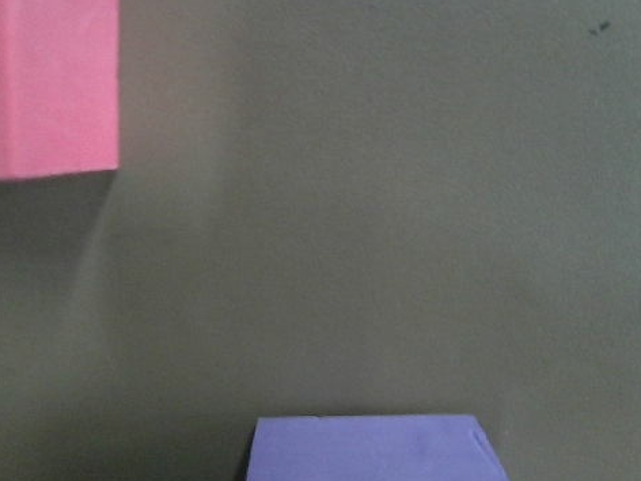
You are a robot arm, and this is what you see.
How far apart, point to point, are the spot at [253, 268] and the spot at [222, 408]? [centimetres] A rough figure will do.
About 4 centimetres
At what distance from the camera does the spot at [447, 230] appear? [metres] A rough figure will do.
About 0.17 metres
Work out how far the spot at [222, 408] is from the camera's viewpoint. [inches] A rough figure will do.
About 7 inches
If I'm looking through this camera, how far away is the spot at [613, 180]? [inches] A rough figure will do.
About 7 inches
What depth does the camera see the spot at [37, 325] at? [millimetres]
About 177 millimetres
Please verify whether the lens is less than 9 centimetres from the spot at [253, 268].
No
